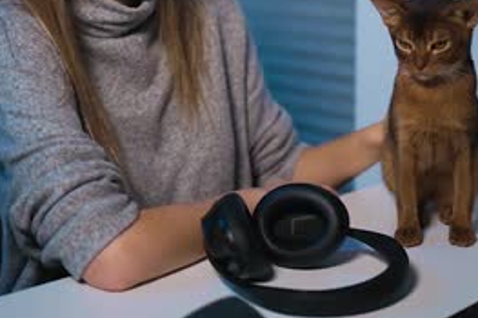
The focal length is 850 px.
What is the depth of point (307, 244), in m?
0.755
